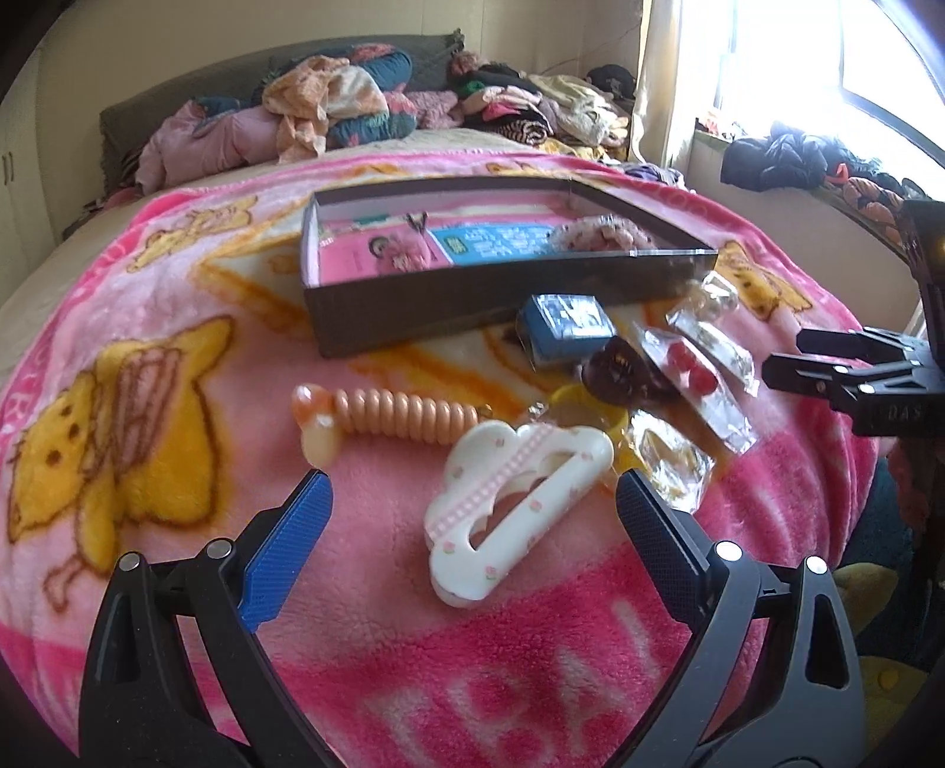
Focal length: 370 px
| breadth of the blue box @ (564, 328) | 0.049 m |
| viewer distance to the dark open box @ (473, 296) | 0.179 m |
| point-to-point distance the dark open box @ (473, 296)–the blue box @ (564, 328) | 0.048 m |
